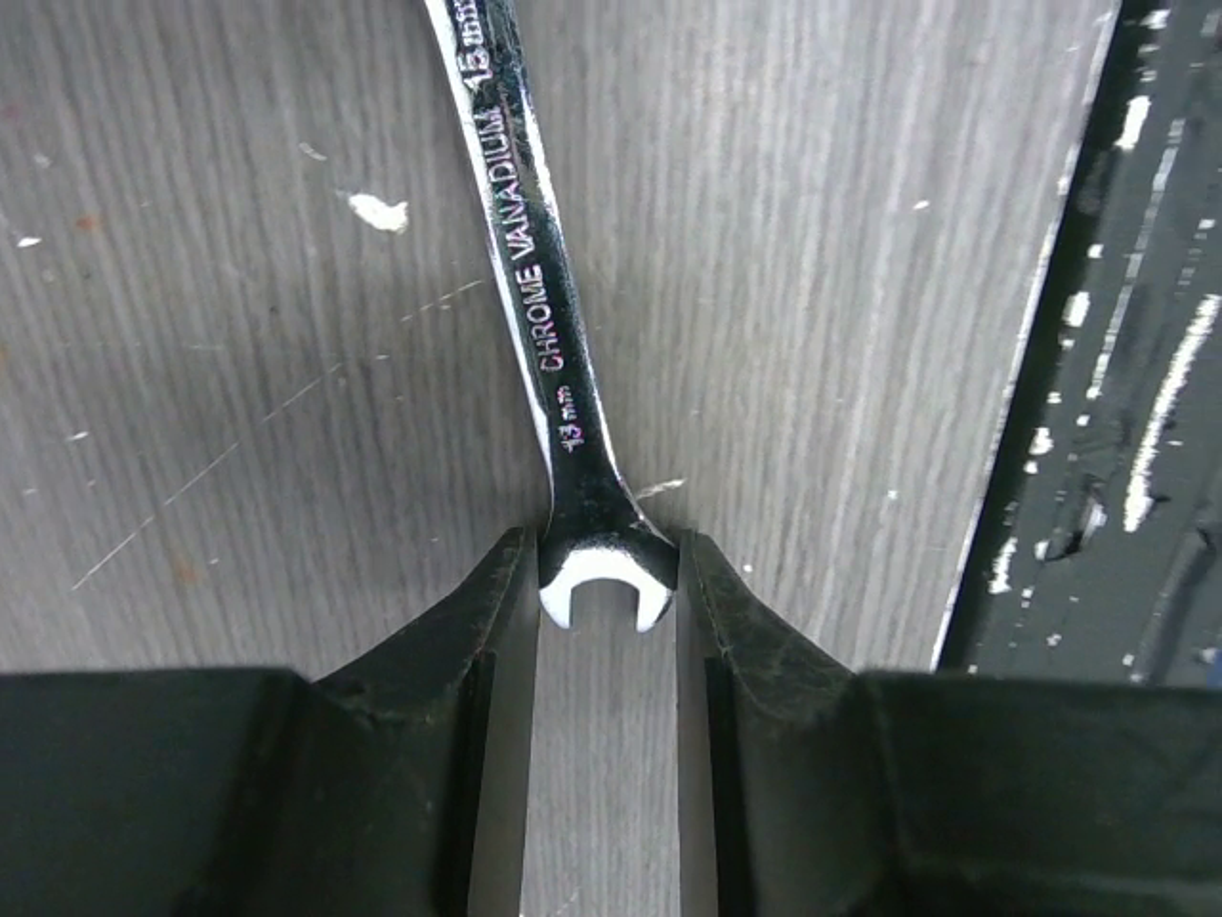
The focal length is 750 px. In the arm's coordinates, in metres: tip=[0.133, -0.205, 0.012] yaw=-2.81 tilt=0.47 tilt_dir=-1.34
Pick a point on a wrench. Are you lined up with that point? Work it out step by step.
Wrench: at (600, 535)
Where the gripper would land: (600, 546)
Offset right in the picture ≈ -0.001 m
Offset up in the picture ≈ 0.004 m
Picture right, in the arm's axes = (cos(yaw), sin(yaw)) = (cos(-2.81), sin(-2.81)) = (-0.946, -0.326)
Picture up, in the arm's axes = (-sin(yaw), cos(yaw)) = (0.326, -0.946)
Move = offset right × picture right + offset up × picture up = -0.001 × (-0.946, -0.326) + 0.004 × (0.326, -0.946) = (0.002, -0.003) m
Target = tip + move = (0.133, -0.205) + (0.002, -0.003) = (0.135, -0.208) m
Length of the move = √(0.002² + (-0.003)²) = 0.004 m
Lined up (within 0.02 m)? 0.004 < 0.02, so yes
